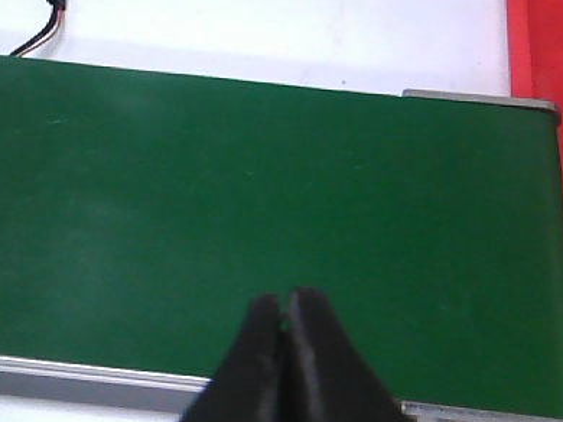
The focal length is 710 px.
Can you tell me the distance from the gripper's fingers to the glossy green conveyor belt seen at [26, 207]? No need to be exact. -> It's 9 inches.
